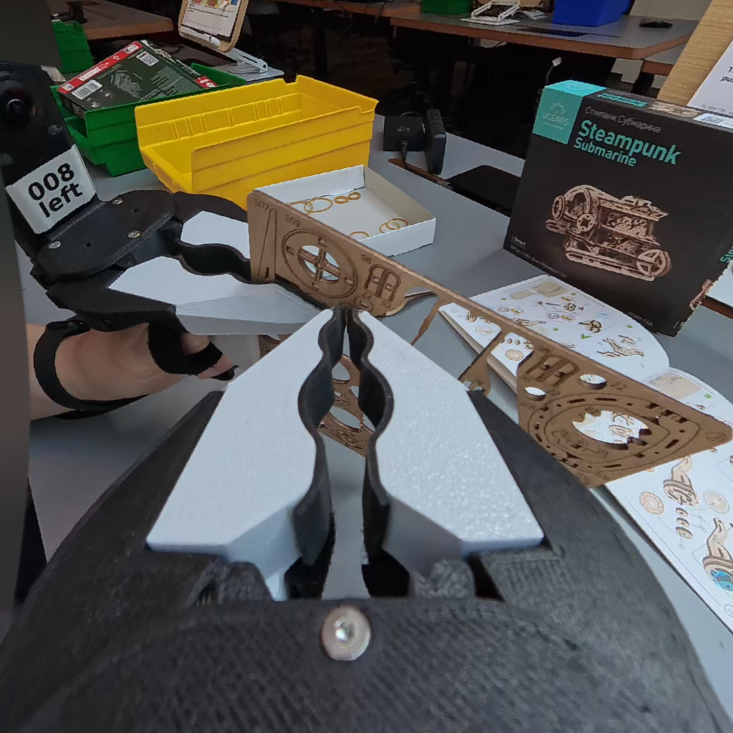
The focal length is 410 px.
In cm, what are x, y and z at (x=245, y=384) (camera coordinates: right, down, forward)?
(-2.9, 0.4, 9.7)

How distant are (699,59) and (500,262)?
0.788 ft

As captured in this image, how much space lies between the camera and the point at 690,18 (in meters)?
3.319

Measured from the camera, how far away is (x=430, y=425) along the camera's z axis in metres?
0.087

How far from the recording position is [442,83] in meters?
2.153

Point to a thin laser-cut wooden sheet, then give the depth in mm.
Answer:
[552,413], 143 mm

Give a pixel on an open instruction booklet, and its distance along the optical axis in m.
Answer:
[711, 493], 0.291 m

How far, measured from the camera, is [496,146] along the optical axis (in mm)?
2273

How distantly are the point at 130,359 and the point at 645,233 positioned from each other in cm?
41.7

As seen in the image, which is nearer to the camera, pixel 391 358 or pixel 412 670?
pixel 412 670

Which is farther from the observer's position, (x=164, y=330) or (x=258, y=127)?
(x=258, y=127)

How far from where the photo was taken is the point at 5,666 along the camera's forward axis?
51 mm

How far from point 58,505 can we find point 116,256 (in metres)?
0.200

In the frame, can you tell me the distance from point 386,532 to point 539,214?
447mm

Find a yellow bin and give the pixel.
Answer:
[255, 132]

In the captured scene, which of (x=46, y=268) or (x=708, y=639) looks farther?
(x=708, y=639)

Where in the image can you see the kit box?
[648, 201]

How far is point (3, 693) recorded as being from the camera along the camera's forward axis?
49 mm

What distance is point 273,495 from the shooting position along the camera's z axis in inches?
2.83

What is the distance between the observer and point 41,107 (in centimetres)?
16.6

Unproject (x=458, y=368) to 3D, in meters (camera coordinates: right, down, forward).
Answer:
(0.080, 0.001, 0.369)
